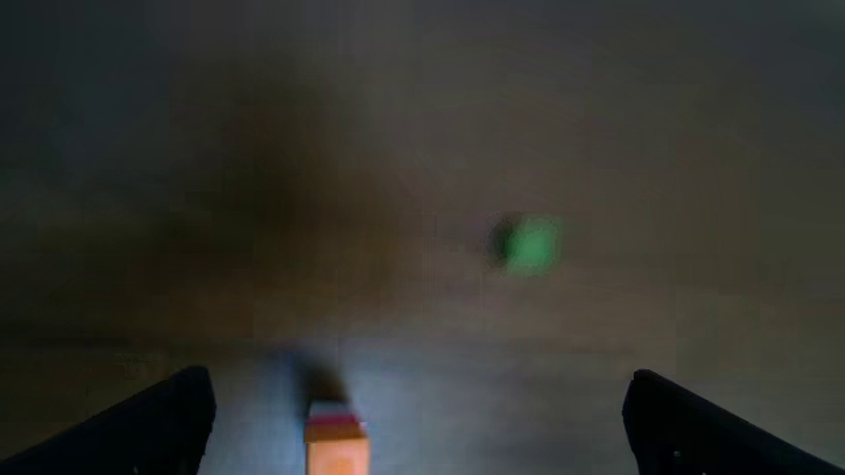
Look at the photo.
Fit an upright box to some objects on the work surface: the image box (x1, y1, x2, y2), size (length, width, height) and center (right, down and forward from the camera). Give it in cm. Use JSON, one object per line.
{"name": "green cube", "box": [506, 216, 561, 274], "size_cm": [4.9, 3.8, 2.4], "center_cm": [8.0, 0.4, 29.1]}

